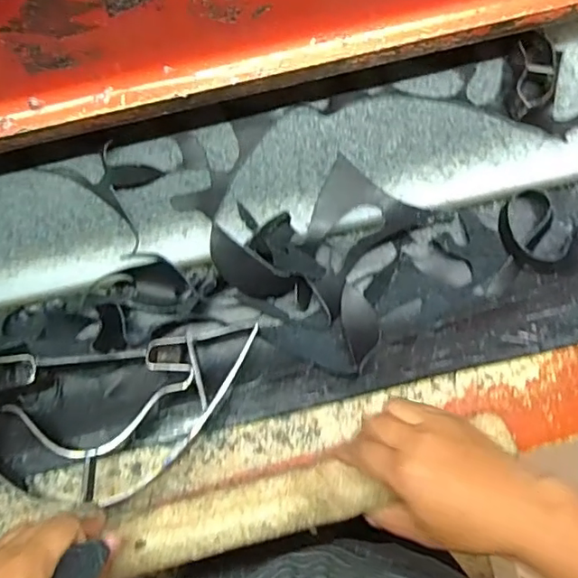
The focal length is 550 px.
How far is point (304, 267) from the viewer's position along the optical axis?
1.554ft

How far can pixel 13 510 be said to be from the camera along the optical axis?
0.463m

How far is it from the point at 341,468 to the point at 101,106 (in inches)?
13.39

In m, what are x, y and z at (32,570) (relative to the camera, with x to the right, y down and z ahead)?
(-0.156, 0.170, 0.362)

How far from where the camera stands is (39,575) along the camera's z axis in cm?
36.2

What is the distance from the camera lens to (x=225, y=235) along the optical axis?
0.479 m

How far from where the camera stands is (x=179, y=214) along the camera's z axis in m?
0.484

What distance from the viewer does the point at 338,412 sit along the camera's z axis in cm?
47.2

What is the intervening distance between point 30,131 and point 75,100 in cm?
4.4

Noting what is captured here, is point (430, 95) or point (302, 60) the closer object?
point (302, 60)

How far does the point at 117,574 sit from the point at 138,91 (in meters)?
0.361

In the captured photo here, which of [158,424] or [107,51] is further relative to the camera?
[158,424]

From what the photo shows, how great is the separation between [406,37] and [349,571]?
0.469 metres

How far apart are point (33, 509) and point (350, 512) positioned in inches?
9.86

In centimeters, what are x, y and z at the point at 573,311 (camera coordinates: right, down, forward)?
(25.0, 1.8, 47.3)

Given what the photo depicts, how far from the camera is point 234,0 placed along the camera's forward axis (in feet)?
1.207

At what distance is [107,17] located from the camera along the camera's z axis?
0.355 metres

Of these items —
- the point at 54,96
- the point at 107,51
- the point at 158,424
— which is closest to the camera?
the point at 107,51

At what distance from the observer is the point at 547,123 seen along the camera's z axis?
0.483 meters

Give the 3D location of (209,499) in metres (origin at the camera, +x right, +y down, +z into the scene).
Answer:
(-0.060, 0.158, 0.439)

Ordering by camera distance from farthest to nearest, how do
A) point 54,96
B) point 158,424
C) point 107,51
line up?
1. point 158,424
2. point 54,96
3. point 107,51

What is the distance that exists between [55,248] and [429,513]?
1.192ft
